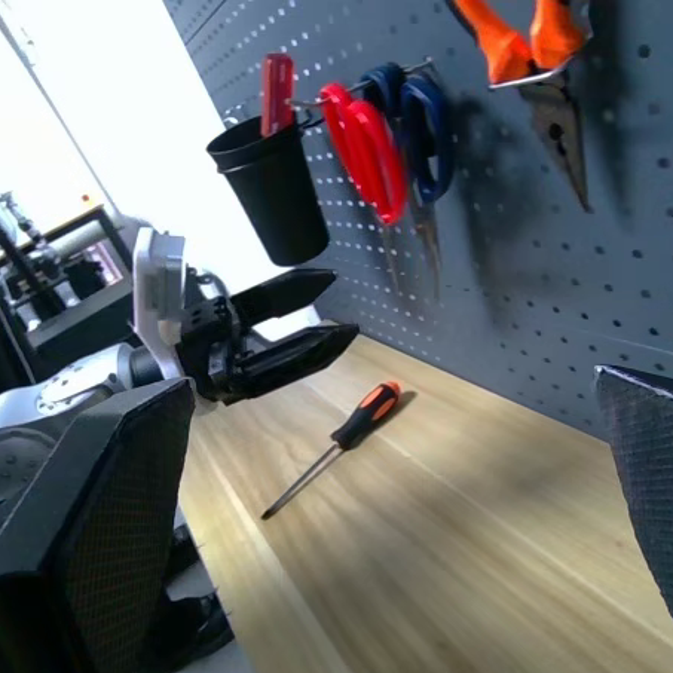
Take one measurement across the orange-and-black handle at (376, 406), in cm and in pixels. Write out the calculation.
Actual span ≈ 8.4 cm
Edge pixels: (338, 445), (398, 385)
Span in pixels = √((398 − 338)² + (445 − 385)²) = 85 px
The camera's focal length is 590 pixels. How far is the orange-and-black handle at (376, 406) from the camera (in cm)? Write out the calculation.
Distance = focal length × actual span / span in pixels = 590 × 8.4 / 85 = 58.3 cm
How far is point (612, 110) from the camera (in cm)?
25.9
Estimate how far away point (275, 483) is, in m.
0.56
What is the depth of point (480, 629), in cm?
34.0
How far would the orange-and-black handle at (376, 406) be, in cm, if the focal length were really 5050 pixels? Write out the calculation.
Distance = focal length × actual span / span in pixels = 5050 × 8.4 / 85 = 499.1 cm
